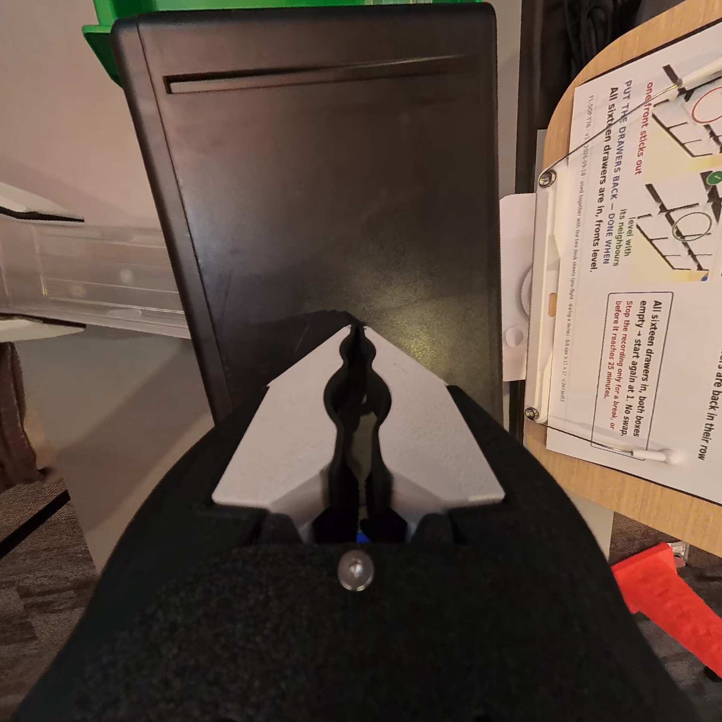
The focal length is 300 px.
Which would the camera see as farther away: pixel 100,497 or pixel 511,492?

pixel 100,497

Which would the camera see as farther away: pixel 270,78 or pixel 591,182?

pixel 591,182

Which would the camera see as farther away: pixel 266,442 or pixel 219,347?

pixel 219,347

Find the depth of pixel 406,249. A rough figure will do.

about 15 cm

